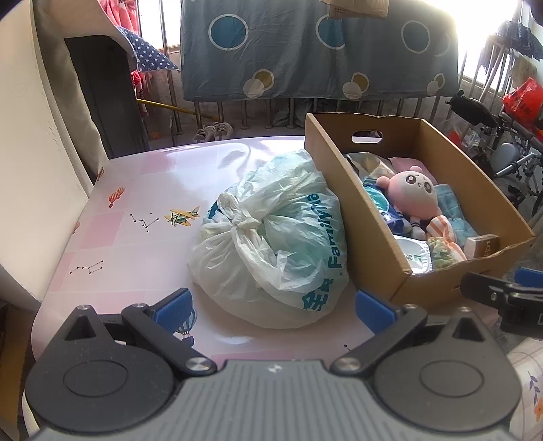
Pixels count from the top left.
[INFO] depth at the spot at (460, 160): 38 cm
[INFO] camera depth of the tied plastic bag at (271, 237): 30 cm
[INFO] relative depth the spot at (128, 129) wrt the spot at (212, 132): -59 cm
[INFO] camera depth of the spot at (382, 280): 25 cm
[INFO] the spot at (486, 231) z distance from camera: 34 cm
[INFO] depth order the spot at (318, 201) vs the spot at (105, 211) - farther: the spot at (105, 211)
